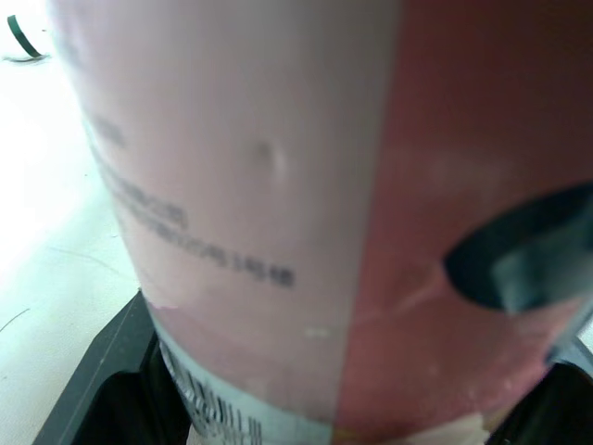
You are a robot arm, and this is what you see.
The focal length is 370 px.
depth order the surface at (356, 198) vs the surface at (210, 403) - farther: surface at (210, 403)
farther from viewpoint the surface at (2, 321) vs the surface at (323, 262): surface at (2, 321)
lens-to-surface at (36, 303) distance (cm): 10
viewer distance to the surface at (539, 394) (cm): 6
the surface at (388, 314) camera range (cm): 5
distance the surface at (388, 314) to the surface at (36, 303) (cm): 10
